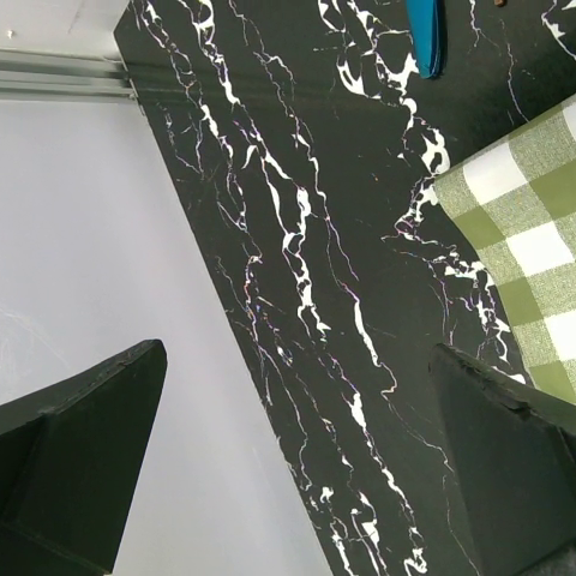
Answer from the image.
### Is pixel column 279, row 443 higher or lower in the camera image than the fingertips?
lower

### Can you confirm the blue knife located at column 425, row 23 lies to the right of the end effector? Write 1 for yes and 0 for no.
1

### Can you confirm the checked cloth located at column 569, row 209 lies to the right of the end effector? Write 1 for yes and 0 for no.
1

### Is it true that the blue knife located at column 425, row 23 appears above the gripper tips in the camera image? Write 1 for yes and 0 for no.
1

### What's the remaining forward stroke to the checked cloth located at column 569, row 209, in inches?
3.6 in

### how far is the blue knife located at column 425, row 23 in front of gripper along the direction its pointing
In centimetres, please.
18.9 cm

